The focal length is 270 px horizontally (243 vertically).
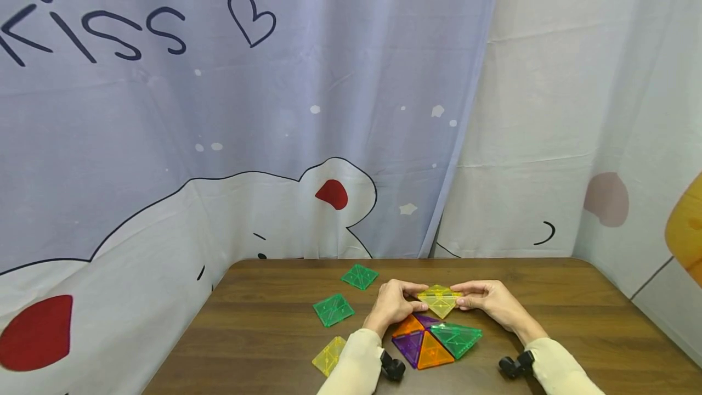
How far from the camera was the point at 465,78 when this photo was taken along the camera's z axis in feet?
1.828

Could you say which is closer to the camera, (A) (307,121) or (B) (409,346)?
(B) (409,346)

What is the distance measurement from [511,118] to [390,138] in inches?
10.05

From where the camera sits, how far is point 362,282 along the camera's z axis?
70.5 cm

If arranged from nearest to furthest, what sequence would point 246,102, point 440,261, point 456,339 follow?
point 456,339 → point 246,102 → point 440,261

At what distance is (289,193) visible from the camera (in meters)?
0.706

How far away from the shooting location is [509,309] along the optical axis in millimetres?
535

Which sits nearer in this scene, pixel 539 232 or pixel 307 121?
pixel 307 121

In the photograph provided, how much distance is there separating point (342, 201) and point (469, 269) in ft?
1.347

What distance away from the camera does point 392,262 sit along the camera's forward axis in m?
0.803

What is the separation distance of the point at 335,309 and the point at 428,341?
217 millimetres

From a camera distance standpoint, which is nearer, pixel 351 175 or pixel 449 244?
pixel 351 175

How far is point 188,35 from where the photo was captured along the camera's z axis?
517 millimetres

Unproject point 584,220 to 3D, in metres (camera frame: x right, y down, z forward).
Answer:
(0.618, 0.064, 0.725)

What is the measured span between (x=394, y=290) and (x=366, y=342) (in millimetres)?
142

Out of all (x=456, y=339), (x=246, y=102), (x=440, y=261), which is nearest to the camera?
(x=456, y=339)

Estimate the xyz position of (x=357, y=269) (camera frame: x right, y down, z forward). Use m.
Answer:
(0.008, 0.219, 0.754)

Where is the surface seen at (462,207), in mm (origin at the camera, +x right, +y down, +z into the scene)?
(275, 25, 683)

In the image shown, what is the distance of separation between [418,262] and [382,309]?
0.284 meters

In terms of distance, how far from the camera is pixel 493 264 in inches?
29.80

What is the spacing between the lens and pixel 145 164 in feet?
1.788

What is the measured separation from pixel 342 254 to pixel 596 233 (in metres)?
0.678

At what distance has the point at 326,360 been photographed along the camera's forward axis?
1.718ft
